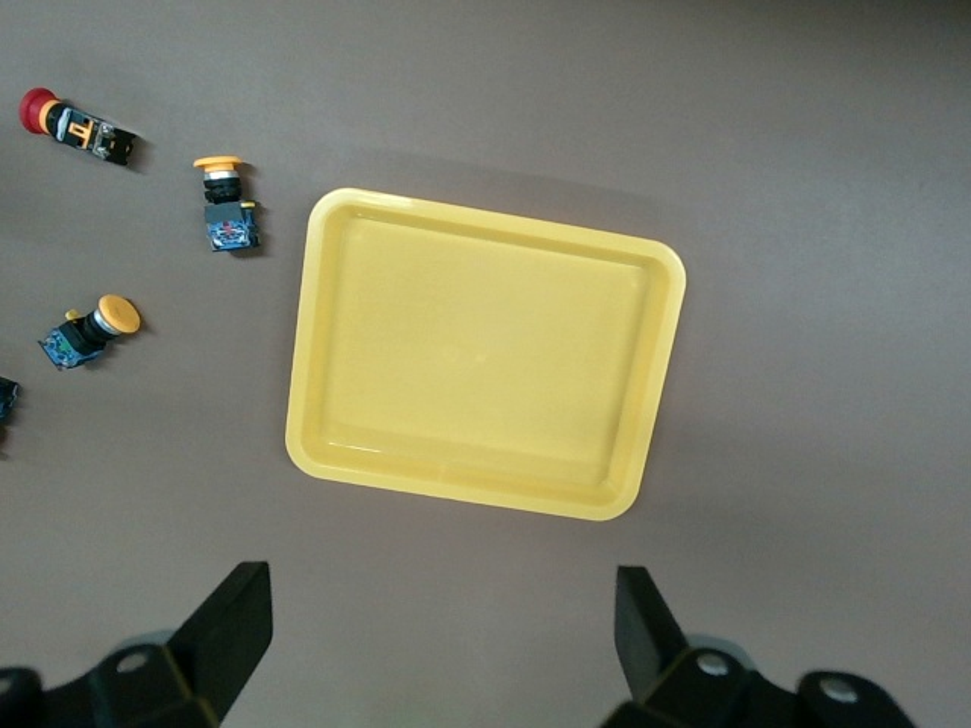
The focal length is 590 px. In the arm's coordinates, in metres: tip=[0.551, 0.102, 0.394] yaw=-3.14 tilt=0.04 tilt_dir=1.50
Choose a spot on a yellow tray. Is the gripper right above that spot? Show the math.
Yellow tray: at (480, 355)
Spot straight below the gripper: (475, 362)
Offset right in the picture: about 0.005 m
Offset up in the picture: about 0.006 m
Picture right, in the arm's axes = (cos(yaw), sin(yaw)) = (cos(-3.14), sin(-3.14)) = (-1.000, -0.002)
Picture up, in the arm's axes = (-sin(yaw), cos(yaw)) = (0.002, -1.000)
Move = offset right * picture right + offset up * picture up = 0.005 * (-1.000, -0.002) + 0.006 * (0.002, -1.000) = (-0.005, -0.006) m
Goal = tip + move = (0.551, 0.102) + (-0.005, -0.006) = (0.546, 0.096) m
Distance to move = sqrt((-0.005)^2 + (-0.006)^2) = 0.008 m
Lined up (within 0.02 m)? 0.008 < 0.02, so yes
